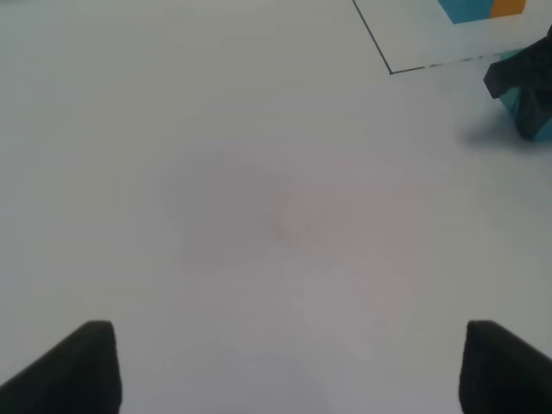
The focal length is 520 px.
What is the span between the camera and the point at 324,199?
436mm

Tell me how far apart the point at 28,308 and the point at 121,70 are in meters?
0.267

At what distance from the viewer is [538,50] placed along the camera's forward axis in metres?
0.411

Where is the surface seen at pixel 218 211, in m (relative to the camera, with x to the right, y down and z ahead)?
(-0.051, 0.001, 0.430)

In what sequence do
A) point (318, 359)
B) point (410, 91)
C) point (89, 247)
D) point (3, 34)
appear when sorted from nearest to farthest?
point (318, 359) < point (89, 247) < point (410, 91) < point (3, 34)

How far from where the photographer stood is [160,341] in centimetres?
36.3

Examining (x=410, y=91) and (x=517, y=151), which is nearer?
(x=517, y=151)

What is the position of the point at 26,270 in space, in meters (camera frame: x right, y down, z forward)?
(-0.192, 0.045, 0.398)

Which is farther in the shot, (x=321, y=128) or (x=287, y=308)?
(x=321, y=128)

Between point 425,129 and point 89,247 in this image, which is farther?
point 425,129

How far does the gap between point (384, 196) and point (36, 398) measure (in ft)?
1.233

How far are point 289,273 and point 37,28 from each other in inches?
16.35

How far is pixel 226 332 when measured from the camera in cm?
36.6

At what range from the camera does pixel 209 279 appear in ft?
1.284

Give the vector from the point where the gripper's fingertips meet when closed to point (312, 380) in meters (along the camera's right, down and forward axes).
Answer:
(0.017, 0.082, 0.221)

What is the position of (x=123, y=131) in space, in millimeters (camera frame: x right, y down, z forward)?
(-145, -73, 487)

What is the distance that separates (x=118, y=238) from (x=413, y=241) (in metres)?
0.232

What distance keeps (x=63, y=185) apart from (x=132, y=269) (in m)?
0.110

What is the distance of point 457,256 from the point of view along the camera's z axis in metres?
0.401

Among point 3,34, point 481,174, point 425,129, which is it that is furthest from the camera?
point 3,34

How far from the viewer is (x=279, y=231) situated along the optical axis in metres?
0.417

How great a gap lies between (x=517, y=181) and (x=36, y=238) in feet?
1.297

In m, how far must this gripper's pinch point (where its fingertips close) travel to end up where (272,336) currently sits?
0.247

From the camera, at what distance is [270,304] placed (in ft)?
1.241

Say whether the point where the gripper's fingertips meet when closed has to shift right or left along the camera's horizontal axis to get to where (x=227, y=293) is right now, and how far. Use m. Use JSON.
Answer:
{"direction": "left", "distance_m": 0.043}

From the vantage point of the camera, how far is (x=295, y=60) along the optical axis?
54.7 centimetres

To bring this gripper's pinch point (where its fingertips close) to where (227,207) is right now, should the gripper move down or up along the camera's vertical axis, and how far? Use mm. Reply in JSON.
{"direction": "up", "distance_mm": 32}
